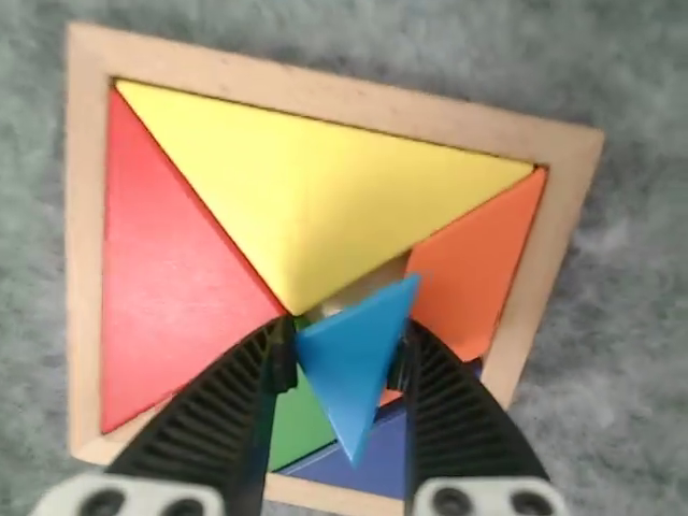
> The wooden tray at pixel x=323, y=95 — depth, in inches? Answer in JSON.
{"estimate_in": 4.4}
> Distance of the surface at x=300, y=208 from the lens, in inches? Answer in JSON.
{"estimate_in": 4.7}
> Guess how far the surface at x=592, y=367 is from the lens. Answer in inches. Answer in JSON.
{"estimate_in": 5.4}
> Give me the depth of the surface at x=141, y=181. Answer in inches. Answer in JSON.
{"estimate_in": 4.7}
